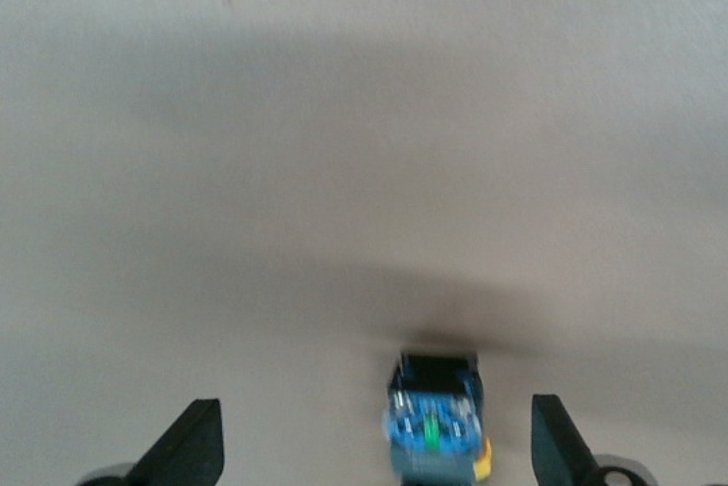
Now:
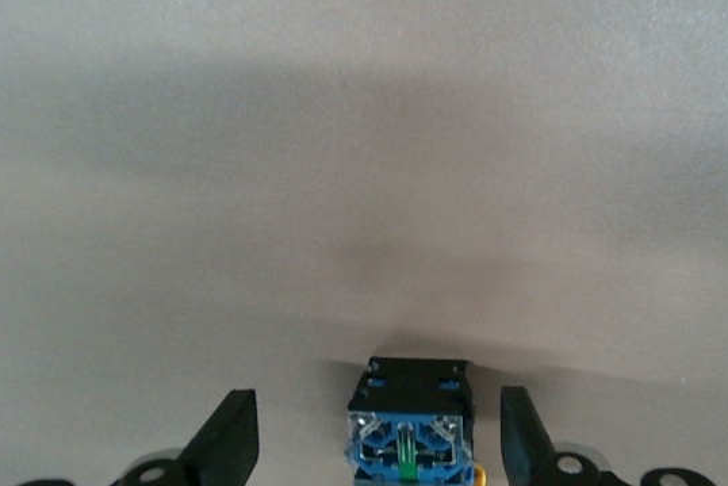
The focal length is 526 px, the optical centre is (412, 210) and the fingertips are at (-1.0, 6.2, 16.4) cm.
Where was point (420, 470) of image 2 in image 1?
[441, 442]
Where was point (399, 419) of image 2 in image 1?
[425, 402]
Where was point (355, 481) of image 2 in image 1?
[390, 449]
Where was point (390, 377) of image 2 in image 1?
[418, 368]
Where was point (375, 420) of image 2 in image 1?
[406, 401]
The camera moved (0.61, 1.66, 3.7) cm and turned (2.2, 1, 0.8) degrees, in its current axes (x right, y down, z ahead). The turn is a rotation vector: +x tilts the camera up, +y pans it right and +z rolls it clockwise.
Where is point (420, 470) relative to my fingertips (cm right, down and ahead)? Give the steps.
Match in image 1: (441, 442)
Lens distortion: small
Without the rotation = (441, 442) rotated by (-2.2, -1, -0.8) degrees = (436, 466)
Disparity in x = 436 - 420 = 16 px
Pixels from centre = 436 - 412 = 24 px
Depth = (focal length * move right - pixels from centre * move ahead) / disparity = (526 * 0.61 - 24 * 3.7) / 16 = (320.86 - 88.8) / 16 = 232.06 / 16 = 14.5 cm
Right of the camera = (x - centre x) * depth / focal length = (420 - 412) * 14.5 / 526 = 0.2 cm
Down from the camera = (y - centre y) * depth / focal length = (470 - 210) * 14.5 / 526 = 7.2 cm
From the fingertips = (right, down, depth) - fingertips = (0.2, 7.2, 14.5) - (-1.0, 6.2, 16.4) = (1.2, 1.0, -1.9) cm
Between the fingers? yes
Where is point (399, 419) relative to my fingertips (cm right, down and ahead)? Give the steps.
Match in image 1: (425, 402)
Lens distortion: small
Without the rotation = (425, 402) rotated by (-2.2, -1, -0.8) degrees = (419, 425)
Disparity in x = 419 - 399 = 20 px
Pixels from centre = 419 - 412 = 7 px
Depth = (focal length * move right - pixels from centre * move ahead) / disparity = (526 * 0.61 - 7 * 3.7) / 20 = (320.86 - 25.9) / 20 = 294.96 / 20 = 14.7 cm
Right of the camera = (x - centre x) * depth / focal length = (399 - 412) * 14.7 / 526 = -0.4 cm
Down from the camera = (y - centre y) * depth / focal length = (419 - 210) * 14.7 / 526 = 5.8 cm
From the fingertips = (right, down, depth) - fingertips = (-0.4, 5.8, 14.7) - (-1.0, 6.2, 16.4) = (0.6, -0.4, -1.7) cm
Between the fingers? yes
